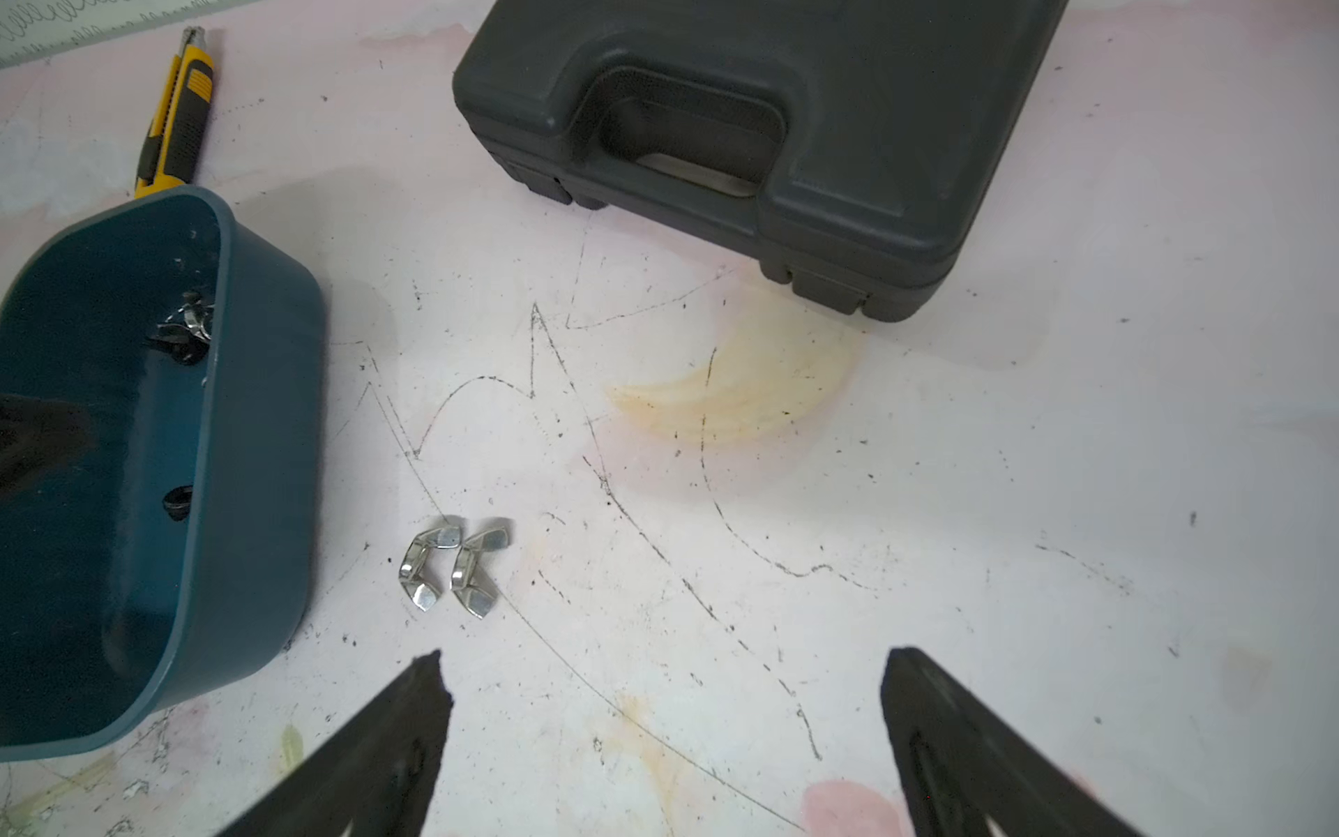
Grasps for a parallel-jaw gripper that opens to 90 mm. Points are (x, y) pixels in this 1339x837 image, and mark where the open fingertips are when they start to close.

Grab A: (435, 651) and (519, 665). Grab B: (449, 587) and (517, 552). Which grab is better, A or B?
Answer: B

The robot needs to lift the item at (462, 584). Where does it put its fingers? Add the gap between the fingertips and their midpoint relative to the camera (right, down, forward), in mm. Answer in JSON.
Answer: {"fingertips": [[448, 559], [520, 587]], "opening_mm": 42, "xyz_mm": [-86, 73, 225]}

